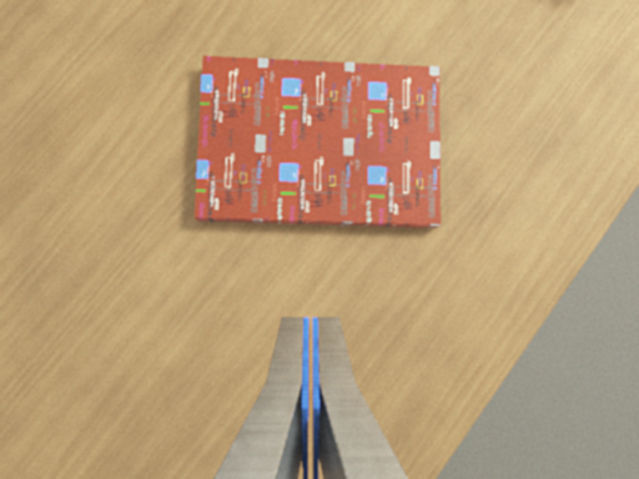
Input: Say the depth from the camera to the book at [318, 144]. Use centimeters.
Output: ~39.9 cm
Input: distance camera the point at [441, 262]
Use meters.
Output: ~0.409 m
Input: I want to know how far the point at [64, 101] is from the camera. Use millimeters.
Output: ~406 mm
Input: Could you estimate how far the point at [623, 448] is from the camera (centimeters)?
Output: ~113.5 cm
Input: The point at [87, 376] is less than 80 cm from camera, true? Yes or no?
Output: yes
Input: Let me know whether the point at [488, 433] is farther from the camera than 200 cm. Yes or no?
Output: no
